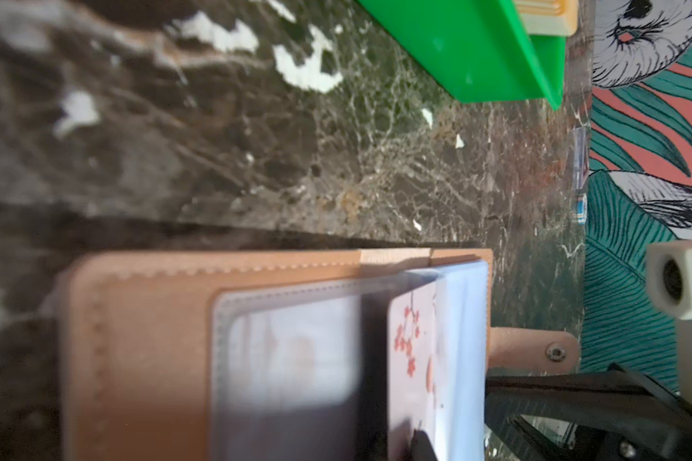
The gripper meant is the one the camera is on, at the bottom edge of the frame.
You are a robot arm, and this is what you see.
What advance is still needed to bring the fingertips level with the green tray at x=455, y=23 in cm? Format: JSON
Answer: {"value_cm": 4.9}
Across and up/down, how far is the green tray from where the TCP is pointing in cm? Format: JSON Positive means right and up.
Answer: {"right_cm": 1.8, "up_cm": 10.2}
